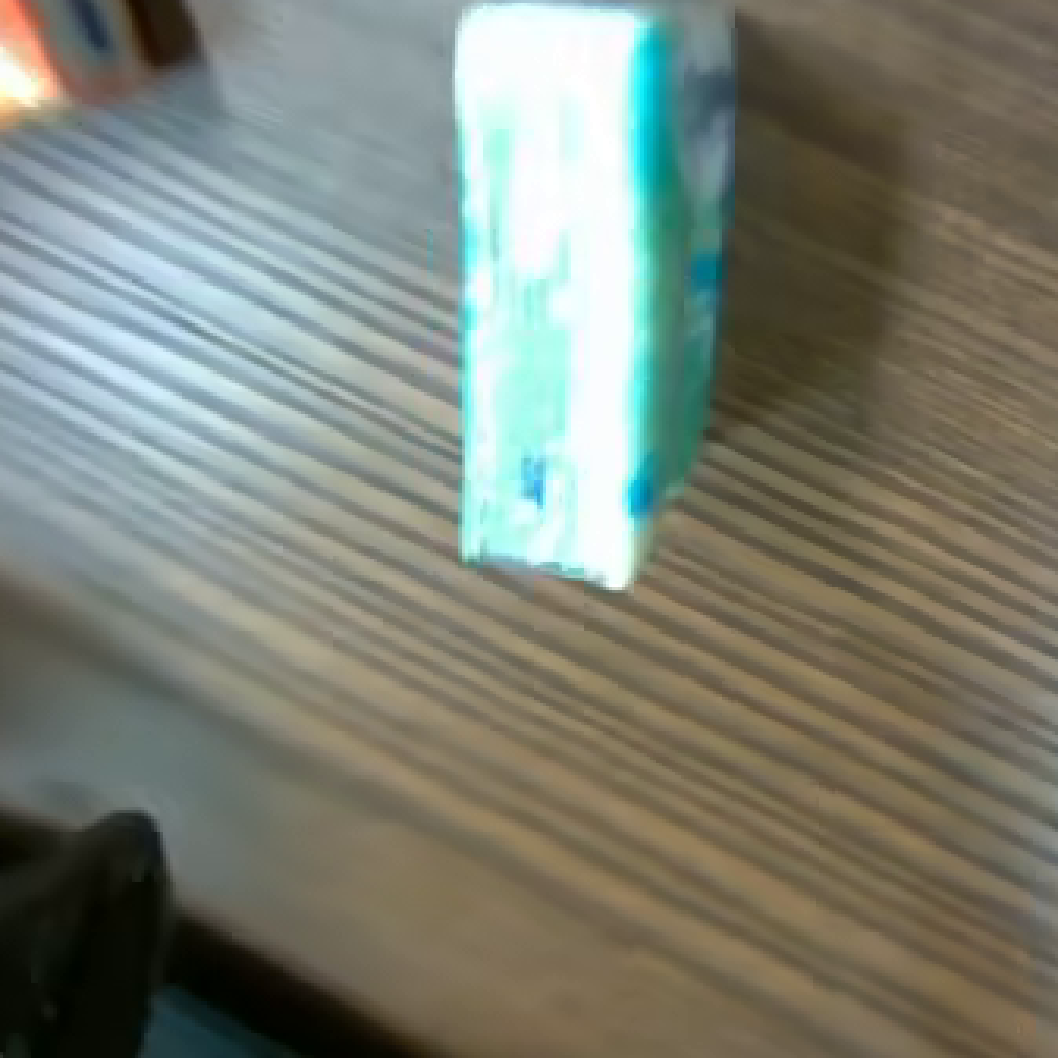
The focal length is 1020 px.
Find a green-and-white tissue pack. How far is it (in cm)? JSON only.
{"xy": [594, 80], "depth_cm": 11.3}
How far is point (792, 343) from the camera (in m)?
0.172
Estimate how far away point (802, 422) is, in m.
0.177
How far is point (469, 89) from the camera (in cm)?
11.8
